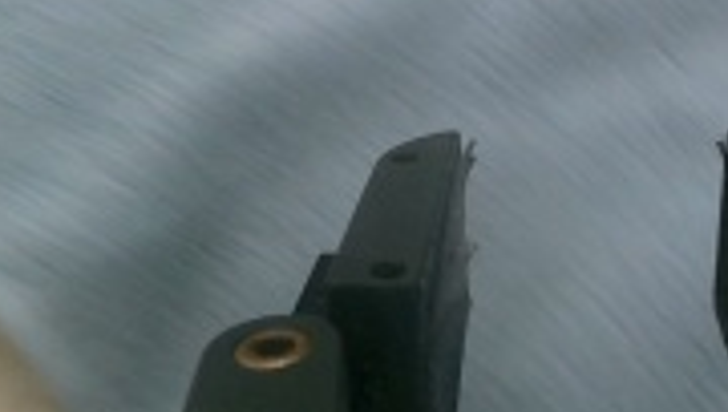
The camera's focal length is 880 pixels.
Of point (398, 353) and point (82, 151), the one with the larger depth is point (82, 151).
The distance between the lens and point (232, 90) is 17.6 centimetres.
From the lens, point (378, 361) is about 7.8 centimetres away.
